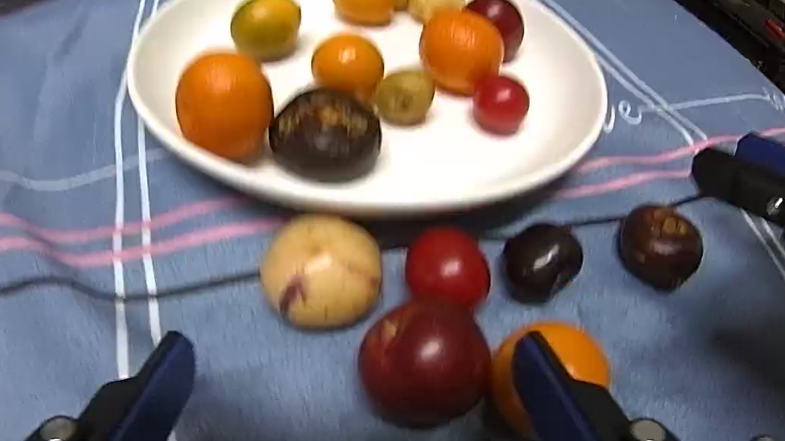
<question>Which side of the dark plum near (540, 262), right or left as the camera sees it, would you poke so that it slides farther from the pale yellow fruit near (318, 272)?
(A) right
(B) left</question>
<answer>(B) left</answer>
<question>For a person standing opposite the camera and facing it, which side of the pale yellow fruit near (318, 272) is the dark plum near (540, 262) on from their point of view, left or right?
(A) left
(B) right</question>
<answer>(A) left</answer>
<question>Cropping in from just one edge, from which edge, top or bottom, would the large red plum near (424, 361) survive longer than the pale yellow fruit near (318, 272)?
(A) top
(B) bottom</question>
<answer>(A) top</answer>
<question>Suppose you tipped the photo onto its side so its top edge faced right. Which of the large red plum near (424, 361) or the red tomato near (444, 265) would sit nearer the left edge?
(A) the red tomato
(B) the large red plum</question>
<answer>(B) the large red plum</answer>
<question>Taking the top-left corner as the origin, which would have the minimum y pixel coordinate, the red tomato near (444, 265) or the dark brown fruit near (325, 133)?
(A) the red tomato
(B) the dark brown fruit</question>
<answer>(B) the dark brown fruit</answer>
